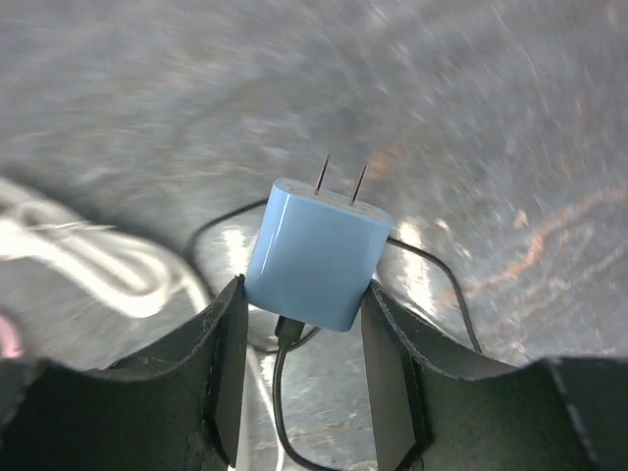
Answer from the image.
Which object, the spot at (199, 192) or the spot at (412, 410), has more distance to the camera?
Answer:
the spot at (199, 192)
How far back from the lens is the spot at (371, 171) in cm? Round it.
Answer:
25 cm
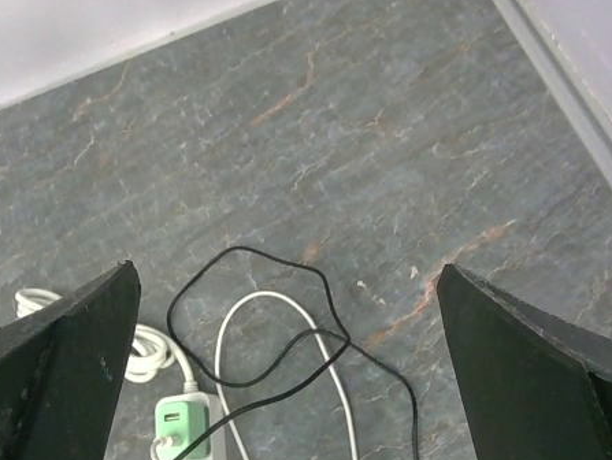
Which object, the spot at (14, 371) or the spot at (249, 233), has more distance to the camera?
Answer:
the spot at (249, 233)
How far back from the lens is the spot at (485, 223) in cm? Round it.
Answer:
48 cm
